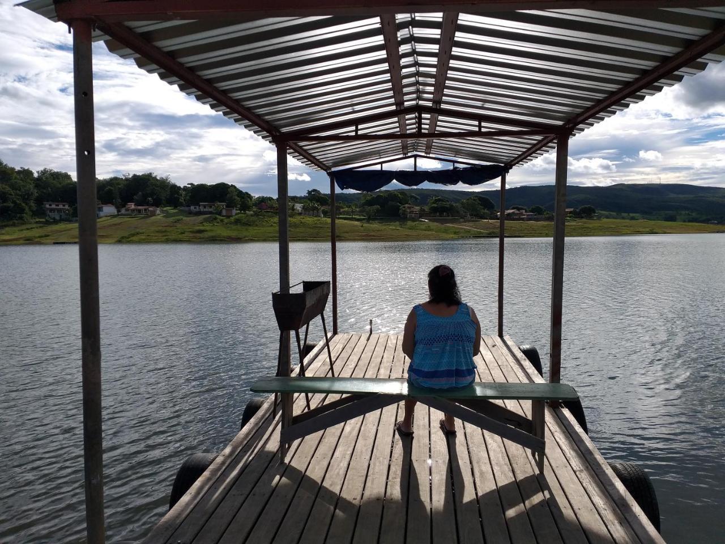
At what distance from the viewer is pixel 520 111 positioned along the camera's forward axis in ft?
19.8

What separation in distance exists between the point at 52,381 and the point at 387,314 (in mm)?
9232

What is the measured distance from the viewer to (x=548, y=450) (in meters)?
4.31

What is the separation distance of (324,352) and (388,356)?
0.95 meters

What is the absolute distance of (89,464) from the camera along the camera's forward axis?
3.11m

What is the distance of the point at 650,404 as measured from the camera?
27.5ft

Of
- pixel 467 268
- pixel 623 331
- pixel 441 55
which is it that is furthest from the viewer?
pixel 467 268

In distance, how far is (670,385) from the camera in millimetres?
9320

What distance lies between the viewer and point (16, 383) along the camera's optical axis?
31.2ft

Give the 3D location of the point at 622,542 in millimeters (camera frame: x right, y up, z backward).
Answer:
(1425, -1484, -2971)

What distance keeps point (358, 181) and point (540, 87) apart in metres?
3.84

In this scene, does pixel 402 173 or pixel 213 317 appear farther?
pixel 213 317

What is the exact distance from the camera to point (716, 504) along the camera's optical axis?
5578mm

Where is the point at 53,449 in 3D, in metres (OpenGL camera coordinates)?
(-3.92, -2.25, -6.87)

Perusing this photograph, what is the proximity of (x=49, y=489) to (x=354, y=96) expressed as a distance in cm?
535

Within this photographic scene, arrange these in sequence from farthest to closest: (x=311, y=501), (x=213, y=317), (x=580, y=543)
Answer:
(x=213, y=317) > (x=311, y=501) > (x=580, y=543)

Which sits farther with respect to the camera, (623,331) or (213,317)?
(213,317)

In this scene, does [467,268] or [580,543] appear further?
[467,268]

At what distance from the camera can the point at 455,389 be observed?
3.81m

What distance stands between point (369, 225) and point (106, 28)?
7694 cm

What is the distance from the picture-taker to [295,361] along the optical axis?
9.42 m

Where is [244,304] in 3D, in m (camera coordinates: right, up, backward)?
(-3.97, -1.08, -18.22)

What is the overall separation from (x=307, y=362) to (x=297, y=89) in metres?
3.63
